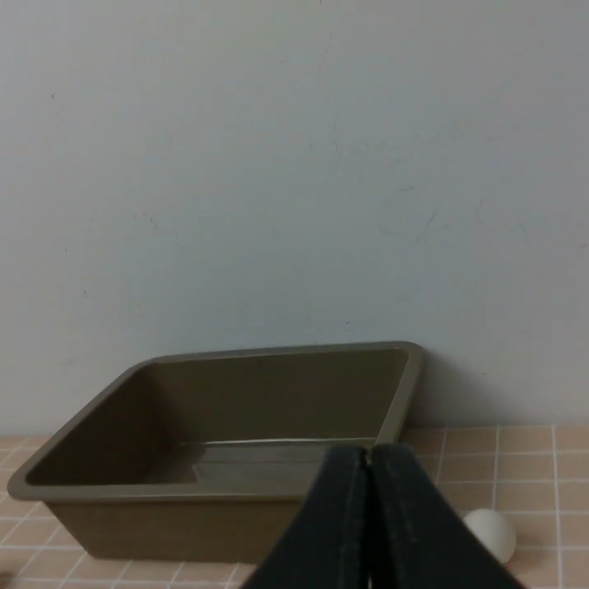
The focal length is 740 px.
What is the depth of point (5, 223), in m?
0.737
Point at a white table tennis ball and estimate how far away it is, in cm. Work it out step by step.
Position in the image: (487, 522)
Opposite edges: (475, 510), (513, 554)
Apparent size = √((513 − 475)² + (554 − 510)²) = 58 px
Actual size ≈ 3.8 cm
Distance = focal length × actual size / apparent size = 740 × 3.8 / 58 = 48.5 cm
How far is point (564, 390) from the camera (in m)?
0.663
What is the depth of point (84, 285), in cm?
74.6
